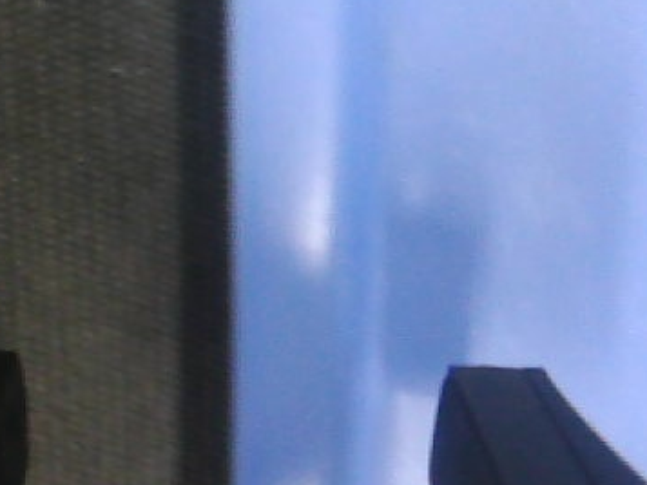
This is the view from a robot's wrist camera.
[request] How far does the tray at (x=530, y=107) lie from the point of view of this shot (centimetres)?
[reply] 15 cm.
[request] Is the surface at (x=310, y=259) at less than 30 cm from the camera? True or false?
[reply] True.
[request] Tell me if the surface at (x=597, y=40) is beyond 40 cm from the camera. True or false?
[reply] False.
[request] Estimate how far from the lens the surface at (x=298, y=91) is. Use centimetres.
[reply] 15 cm.
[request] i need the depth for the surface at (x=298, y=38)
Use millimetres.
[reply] 150 mm.
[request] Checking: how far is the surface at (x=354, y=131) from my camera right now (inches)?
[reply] 6 in.
